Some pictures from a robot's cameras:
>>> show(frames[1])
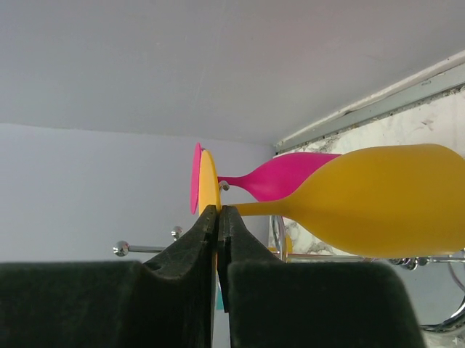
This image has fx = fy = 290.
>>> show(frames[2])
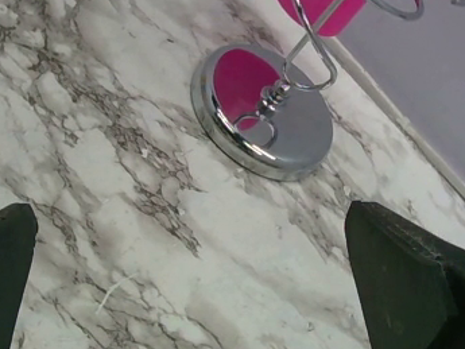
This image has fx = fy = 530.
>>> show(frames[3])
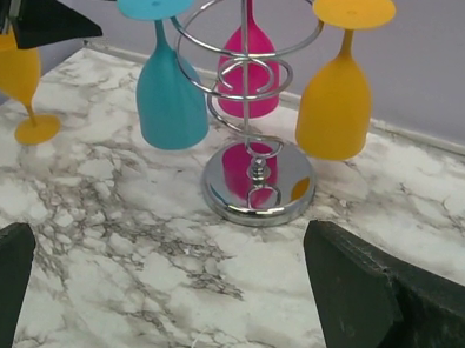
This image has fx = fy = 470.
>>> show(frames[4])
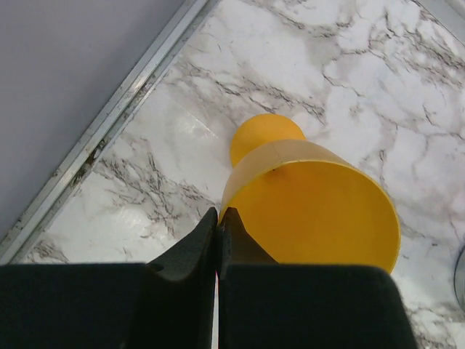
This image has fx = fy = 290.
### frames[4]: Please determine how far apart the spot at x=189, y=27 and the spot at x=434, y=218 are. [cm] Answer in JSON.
{"answer_cm": 36.1}

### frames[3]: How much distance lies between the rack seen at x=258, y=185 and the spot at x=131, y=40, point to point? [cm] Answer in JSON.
{"answer_cm": 45.6}

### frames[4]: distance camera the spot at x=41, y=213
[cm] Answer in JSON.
{"answer_cm": 33.3}

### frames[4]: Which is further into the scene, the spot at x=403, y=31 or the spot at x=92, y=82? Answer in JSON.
{"answer": "spot at x=403, y=31"}

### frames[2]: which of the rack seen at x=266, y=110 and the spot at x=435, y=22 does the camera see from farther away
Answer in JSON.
{"answer": "spot at x=435, y=22"}

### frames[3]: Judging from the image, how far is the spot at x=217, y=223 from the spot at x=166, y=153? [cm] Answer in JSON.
{"answer_cm": 15.2}

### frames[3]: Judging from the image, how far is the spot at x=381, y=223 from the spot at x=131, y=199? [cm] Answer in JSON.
{"answer_cm": 31.5}

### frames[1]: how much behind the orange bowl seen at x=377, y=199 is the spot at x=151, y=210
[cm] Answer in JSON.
{"answer_cm": 58.1}

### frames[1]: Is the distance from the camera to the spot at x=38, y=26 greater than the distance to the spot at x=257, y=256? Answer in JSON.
{"answer": true}

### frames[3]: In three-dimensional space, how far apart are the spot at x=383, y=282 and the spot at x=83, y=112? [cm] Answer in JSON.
{"answer_cm": 72.1}

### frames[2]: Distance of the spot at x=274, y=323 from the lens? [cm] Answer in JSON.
{"answer_cm": 39.7}

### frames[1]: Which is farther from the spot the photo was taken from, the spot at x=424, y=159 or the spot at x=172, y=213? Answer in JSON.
{"answer": "spot at x=172, y=213"}

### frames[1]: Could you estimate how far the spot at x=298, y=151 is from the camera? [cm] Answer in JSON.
{"answer_cm": 62.5}

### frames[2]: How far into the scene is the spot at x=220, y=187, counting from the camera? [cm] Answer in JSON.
{"answer_cm": 43.7}

